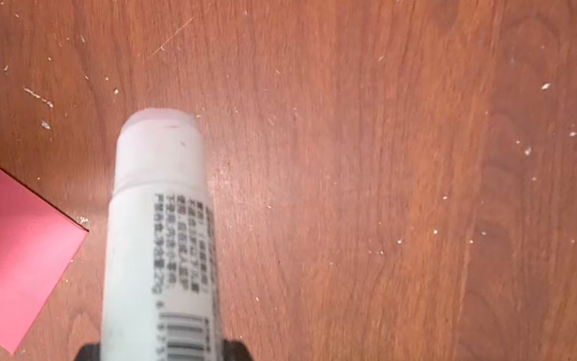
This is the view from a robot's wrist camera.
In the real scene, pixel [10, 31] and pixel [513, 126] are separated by 24 cm, point to point.
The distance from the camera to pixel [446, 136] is 23 cm.
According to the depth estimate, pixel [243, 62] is 21 cm from the camera.
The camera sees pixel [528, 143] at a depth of 23 cm.
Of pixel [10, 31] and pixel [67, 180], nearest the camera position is pixel [10, 31].
